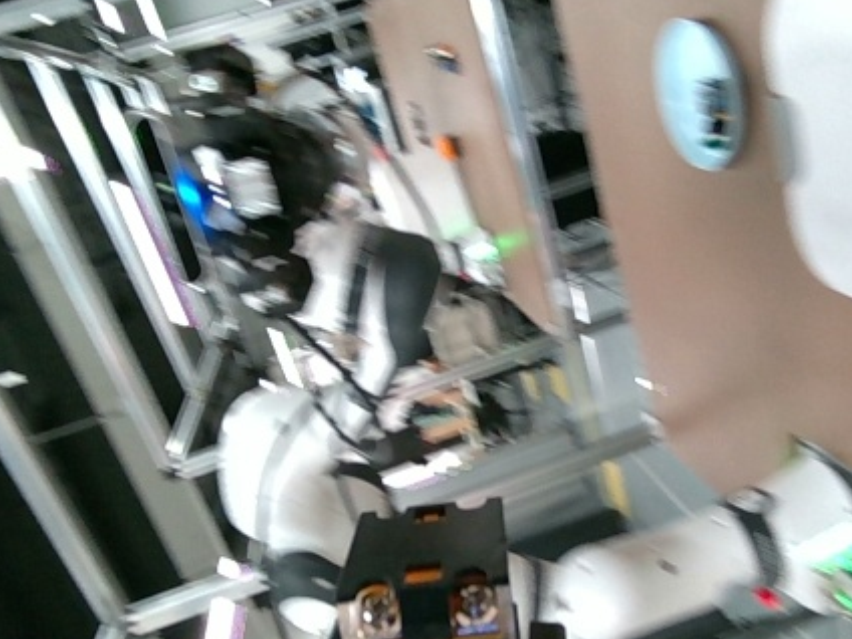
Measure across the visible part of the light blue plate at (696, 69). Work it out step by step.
Physical span ≈ 18.4 cm
Edges: (695, 21), (704, 170)
Span in pixels = √((704 - 695)² + (170 - 21)²) = 149 px
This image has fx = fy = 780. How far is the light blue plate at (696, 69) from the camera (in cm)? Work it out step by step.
Depth = focal length · physical span / span in pixels = 780 · 18.4 / 149 = 96.3 cm
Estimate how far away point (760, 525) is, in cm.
95.5
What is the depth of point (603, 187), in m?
1.471
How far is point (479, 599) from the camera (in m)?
0.129
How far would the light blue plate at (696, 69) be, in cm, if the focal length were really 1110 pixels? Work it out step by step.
Depth = focal length · physical span / span in pixels = 1110 · 18.4 / 149 = 137.1 cm
